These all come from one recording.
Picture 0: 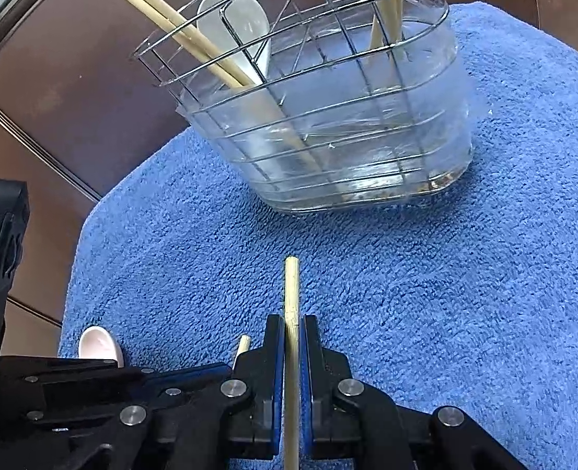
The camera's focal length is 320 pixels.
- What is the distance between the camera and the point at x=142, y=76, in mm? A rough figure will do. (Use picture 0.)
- around 319 mm
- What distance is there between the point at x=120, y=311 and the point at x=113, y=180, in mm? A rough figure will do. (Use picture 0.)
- around 216 mm
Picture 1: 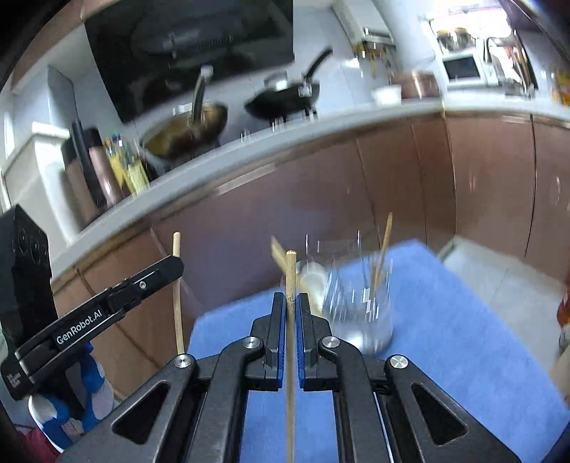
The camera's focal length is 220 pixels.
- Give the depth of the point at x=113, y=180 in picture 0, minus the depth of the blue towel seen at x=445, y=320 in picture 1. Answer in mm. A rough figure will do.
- 96 mm
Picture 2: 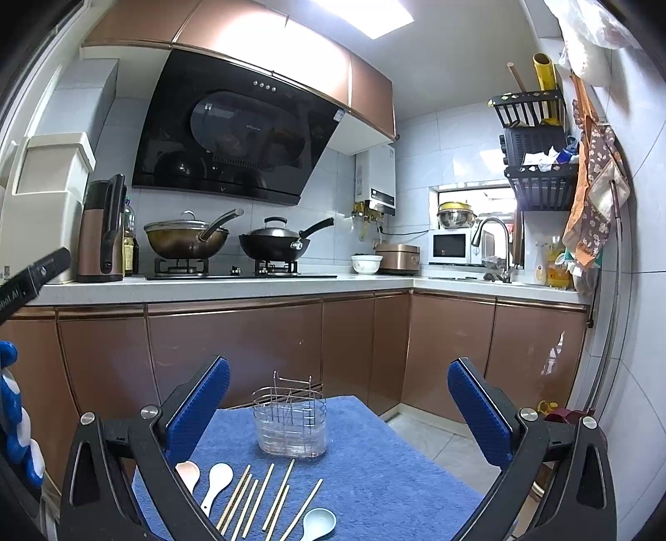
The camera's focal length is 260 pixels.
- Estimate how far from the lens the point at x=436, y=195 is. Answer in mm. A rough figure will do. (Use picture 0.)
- around 157 mm
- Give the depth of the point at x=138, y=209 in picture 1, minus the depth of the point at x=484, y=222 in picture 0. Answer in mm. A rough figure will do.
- 235 mm
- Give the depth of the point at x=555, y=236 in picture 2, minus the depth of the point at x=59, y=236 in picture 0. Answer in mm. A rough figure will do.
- 733 mm
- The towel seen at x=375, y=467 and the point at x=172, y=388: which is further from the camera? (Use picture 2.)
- the point at x=172, y=388
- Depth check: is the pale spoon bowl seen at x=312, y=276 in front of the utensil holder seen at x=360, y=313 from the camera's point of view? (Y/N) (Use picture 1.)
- N
